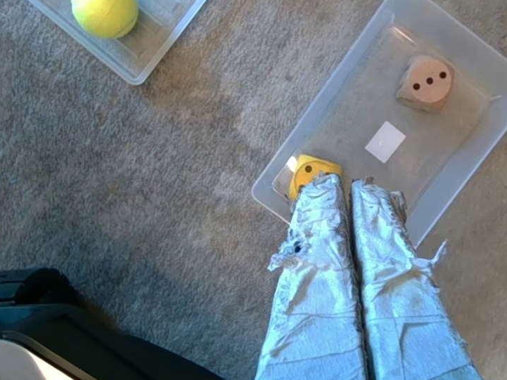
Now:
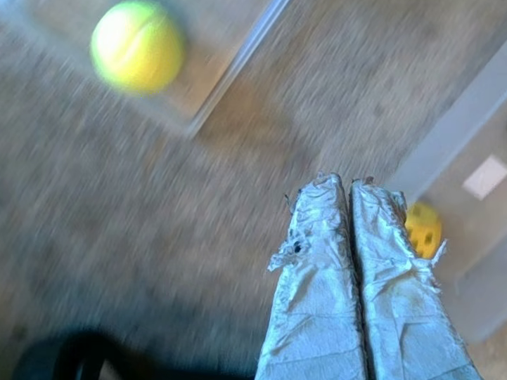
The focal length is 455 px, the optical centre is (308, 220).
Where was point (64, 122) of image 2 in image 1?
[42, 77]
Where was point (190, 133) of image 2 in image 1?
[139, 83]
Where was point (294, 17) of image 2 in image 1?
[224, 4]
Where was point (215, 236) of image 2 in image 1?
[149, 186]
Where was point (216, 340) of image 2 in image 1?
[140, 310]
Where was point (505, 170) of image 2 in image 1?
[400, 136]
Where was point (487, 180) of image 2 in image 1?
[386, 144]
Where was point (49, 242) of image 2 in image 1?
[6, 185]
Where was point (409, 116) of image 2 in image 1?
[313, 82]
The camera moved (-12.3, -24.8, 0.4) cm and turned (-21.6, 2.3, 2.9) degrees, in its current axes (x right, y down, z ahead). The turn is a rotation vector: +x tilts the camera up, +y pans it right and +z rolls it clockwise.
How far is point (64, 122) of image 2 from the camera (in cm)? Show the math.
In image 1: (42, 77)
Lens distortion: small
Without the rotation = (42, 77) rotated by (21.6, -2.3, -2.9) degrees = (-61, -138)
Disparity in y = -138 - 122 = -260 px
Pixels from centre = -138 - 220 = -358 px
Depth = (focal length * move down - pixels from centre * move ahead) / disparity = (455 * (-24.8) - (-358) * 0.4) / (-260) = (-11284 - (-143.2)) / (-260) = -11140.8 / (-260) = 42.8 cm
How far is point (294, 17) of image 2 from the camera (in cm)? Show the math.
In image 1: (224, 4)
Lens distortion: small
Without the rotation = (224, 4) rotated by (21.6, -2.3, -2.9) degrees = (154, -265)
Disparity in y = -265 - 17 = -282 px
Pixels from centre = -265 - 220 = -485 px
Depth = (focal length * move down - pixels from centre * move ahead) / disparity = (455 * (-24.8) - (-485) * 0.4) / (-282) = (-11284 - (-194)) / (-282) = -11090 / (-282) = 39.3 cm
